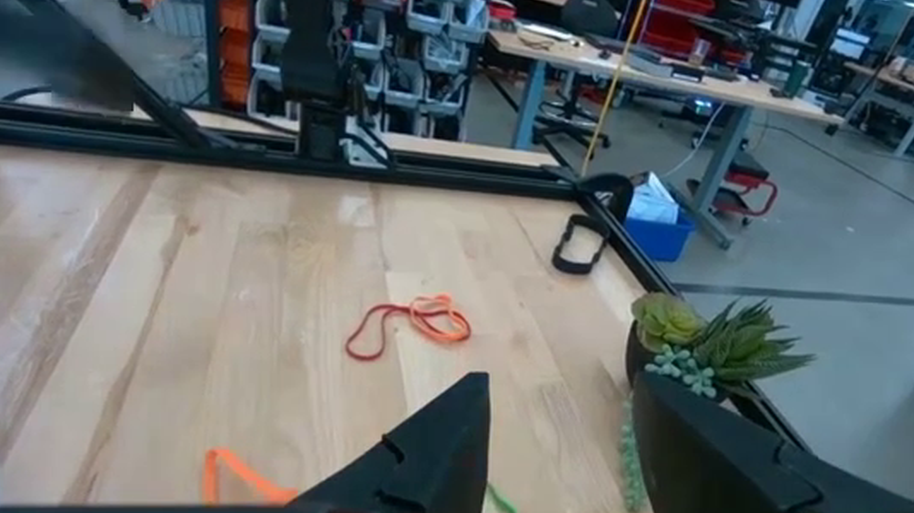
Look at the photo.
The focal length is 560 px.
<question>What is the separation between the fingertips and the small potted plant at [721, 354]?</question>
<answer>34.8 cm.</answer>
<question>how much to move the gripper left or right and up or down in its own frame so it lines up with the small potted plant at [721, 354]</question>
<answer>15.3 cm to the right, 13.2 cm down.</answer>
